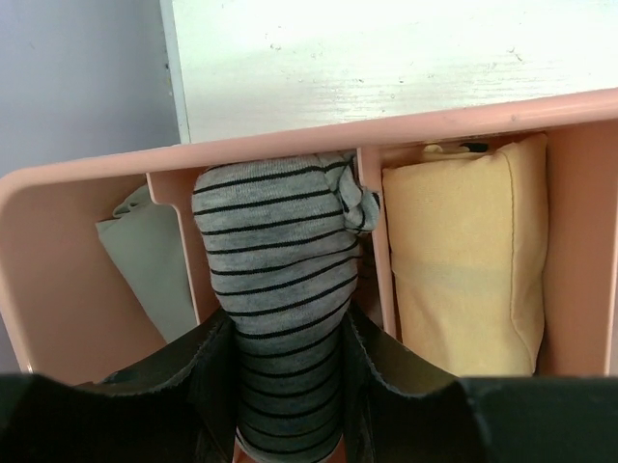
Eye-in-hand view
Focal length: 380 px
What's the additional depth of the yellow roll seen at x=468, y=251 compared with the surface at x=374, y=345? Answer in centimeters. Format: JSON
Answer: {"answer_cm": 3.0}
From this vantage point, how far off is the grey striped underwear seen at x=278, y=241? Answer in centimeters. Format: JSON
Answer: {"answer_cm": 10.1}
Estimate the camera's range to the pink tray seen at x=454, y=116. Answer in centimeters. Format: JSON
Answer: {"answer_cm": 7.5}
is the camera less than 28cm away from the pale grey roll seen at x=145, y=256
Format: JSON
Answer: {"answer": true}
